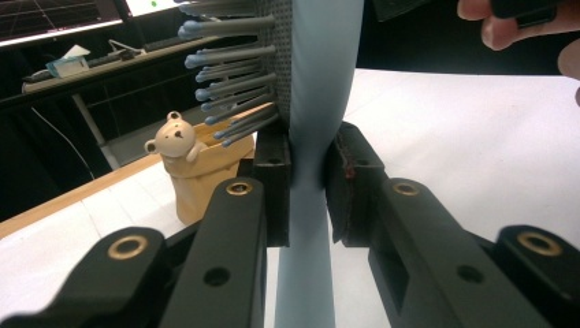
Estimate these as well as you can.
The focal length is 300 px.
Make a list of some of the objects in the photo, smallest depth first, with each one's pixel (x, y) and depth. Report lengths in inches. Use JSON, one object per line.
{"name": "beige bear container", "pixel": [194, 183], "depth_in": 8.9}
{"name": "tissue box", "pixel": [66, 67], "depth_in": 40.8}

